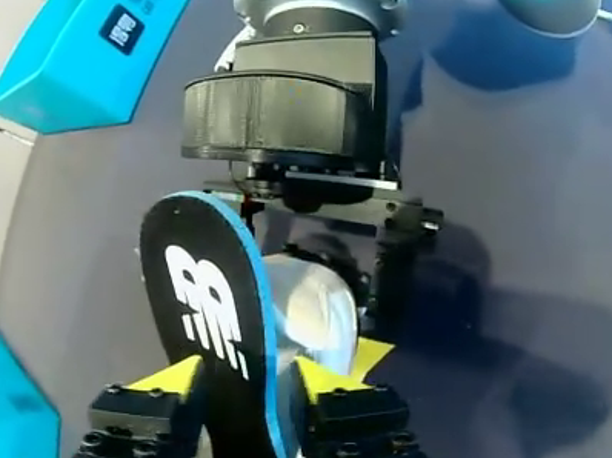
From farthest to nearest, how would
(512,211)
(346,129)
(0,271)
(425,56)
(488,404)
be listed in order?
(0,271) → (425,56) → (512,211) → (488,404) → (346,129)

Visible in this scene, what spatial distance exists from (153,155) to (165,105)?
6.6cm

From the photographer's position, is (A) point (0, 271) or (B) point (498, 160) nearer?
(B) point (498, 160)

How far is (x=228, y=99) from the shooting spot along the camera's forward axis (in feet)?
0.298

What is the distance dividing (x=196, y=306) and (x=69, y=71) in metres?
0.316

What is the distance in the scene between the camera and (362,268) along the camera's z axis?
0.226m

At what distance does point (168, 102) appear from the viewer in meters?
0.330

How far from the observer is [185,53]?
34.5 cm

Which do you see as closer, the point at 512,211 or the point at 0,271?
the point at 512,211

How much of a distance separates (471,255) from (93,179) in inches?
16.56

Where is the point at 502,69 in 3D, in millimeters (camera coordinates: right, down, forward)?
(176, -134, 220)

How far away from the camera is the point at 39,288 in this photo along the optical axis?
350 mm

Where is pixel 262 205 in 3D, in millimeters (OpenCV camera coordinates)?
(-27, -15, 199)

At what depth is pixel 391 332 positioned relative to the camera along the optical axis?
209 mm

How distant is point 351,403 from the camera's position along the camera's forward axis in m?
0.081

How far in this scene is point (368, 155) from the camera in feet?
0.407

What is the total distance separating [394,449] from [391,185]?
107 millimetres

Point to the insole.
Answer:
(219,320)
